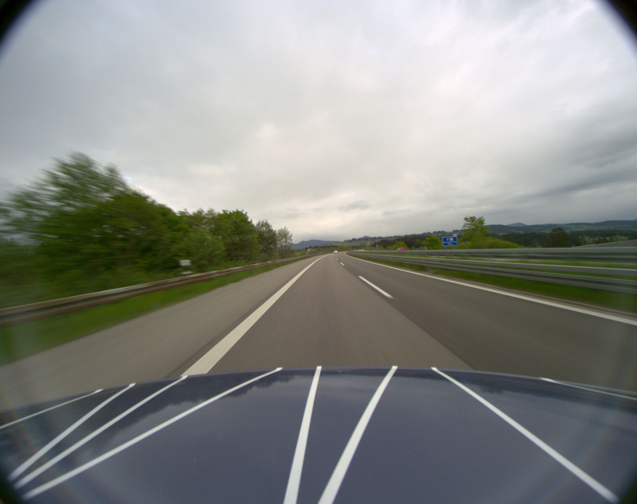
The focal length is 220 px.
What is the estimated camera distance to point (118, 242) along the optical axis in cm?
1549

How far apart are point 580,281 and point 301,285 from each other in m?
9.52

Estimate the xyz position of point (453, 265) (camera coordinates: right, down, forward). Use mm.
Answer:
(7641, 625, 12828)

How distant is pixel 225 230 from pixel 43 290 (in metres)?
18.2

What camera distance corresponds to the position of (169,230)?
19.2 metres

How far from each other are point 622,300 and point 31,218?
22712mm

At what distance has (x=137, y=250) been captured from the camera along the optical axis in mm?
18826

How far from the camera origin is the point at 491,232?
179 ft

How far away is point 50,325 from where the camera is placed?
433 centimetres

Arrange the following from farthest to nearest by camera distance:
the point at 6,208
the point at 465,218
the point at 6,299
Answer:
the point at 465,218, the point at 6,208, the point at 6,299

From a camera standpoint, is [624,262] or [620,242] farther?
[620,242]

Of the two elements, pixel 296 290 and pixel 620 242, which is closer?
pixel 296 290

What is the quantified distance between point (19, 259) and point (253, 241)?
23.5m

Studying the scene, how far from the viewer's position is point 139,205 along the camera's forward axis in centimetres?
1467

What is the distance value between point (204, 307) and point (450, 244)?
55527 mm

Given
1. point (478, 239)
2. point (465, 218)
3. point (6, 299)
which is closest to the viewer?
point (6, 299)

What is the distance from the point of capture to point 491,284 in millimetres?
8893

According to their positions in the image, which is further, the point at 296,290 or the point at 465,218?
the point at 465,218

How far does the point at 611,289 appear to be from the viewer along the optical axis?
5.37m

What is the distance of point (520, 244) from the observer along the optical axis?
44091mm

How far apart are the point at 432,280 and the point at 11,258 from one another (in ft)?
69.5

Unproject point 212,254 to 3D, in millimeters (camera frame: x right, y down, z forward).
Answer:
(-9975, 35, 20807)

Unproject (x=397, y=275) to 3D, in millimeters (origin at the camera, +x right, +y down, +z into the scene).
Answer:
(4992, 1372, 14469)
